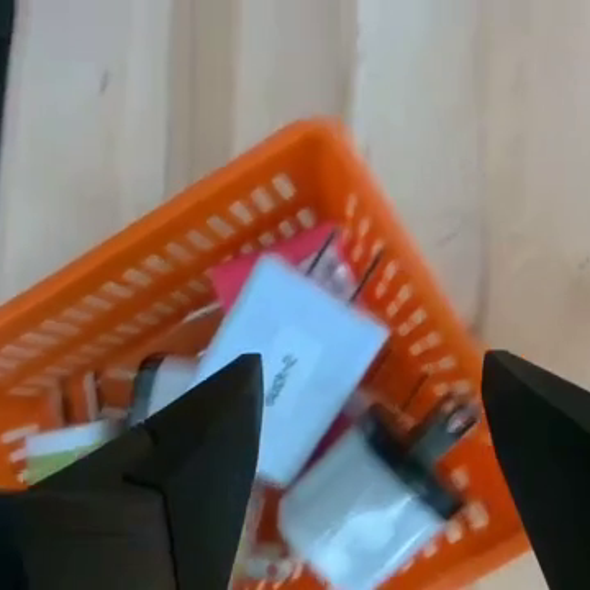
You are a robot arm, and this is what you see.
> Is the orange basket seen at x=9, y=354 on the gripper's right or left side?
Left.
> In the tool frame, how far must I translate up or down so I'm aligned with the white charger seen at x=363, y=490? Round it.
Down 3cm.
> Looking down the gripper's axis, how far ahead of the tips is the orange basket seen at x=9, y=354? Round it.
4cm.
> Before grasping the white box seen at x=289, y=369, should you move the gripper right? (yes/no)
No.
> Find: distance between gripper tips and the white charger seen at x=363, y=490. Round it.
3cm.
